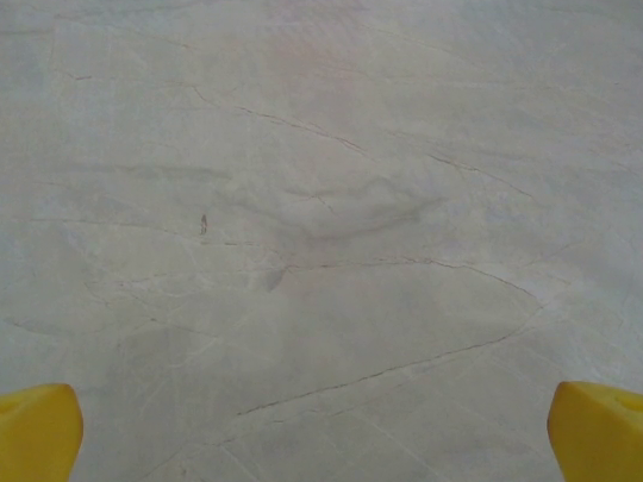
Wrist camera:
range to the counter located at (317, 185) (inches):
8.4
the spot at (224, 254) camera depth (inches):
7.4
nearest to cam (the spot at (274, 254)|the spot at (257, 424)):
spot at (257, 424)
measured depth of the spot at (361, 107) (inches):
9.9
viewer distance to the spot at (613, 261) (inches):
7.6
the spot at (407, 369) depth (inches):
6.4
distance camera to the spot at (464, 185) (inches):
8.6
